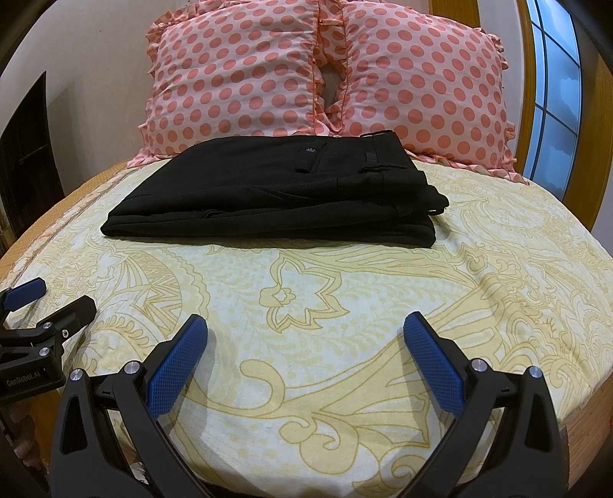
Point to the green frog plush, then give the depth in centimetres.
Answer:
I can't answer that: there isn't a green frog plush in the photo.
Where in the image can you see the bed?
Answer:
x=345, y=290
